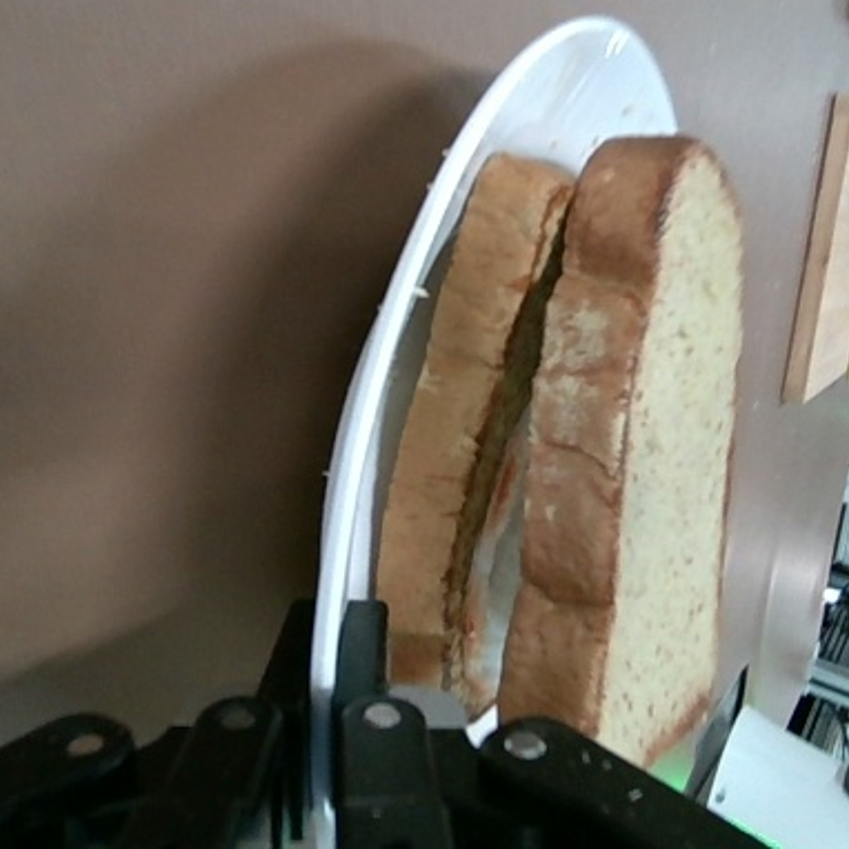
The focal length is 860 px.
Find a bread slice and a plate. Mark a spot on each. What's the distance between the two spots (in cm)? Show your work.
Bread slice: pixel (485, 336), depth ≈ 15.6 cm
Plate: pixel (585, 87), depth ≈ 19.2 cm
Difference across the image ≈ 6.1 cm
Depth difference = 19.2 - 15.6 = 3.6 cm
Straight-line distance = √(difference across the image² + depth difference²) = √(6.1² + 3.6²) = 7.1 cm
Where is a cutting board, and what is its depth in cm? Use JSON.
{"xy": [847, 198], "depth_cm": 66.9}
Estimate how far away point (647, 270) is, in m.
0.15
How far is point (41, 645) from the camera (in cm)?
14.0
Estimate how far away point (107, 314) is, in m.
0.14
